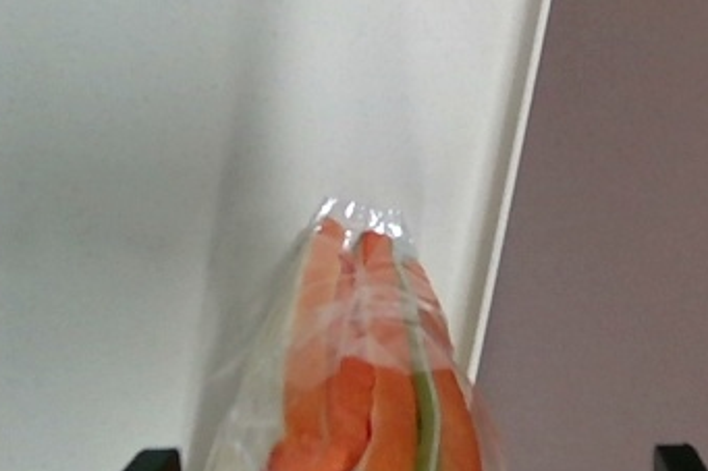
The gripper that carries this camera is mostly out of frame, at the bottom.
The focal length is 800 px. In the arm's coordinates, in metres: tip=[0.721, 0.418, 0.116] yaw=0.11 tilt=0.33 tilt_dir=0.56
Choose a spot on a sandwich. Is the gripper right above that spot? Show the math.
Sandwich: at (364, 459)
Spot straight below the gripper: (402, 421)
Gap right in the image ≈ -0.009 m
Gap up in the image ≈ -0.007 m
Image right, in the arm's axes = (cos(yaw), sin(yaw)) = (cos(0.11), sin(0.11)) = (0.994, 0.110)
Image up, in the arm's axes = (-sin(yaw), cos(yaw)) = (-0.110, 0.994)
Move = gap right × image right + gap up × image up = -0.009 × (0.994, 0.110) + (-0.007) × (-0.110, 0.994) = (-0.008, -0.008) m
New position = tip + move = (0.721, 0.418) + (-0.008, -0.008) = (0.713, 0.410) m
Distance to move = √((-0.008)² + (-0.008)²) = 0.011 m
Lined up (within 0.02 m)? 0.011 < 0.02, so yes
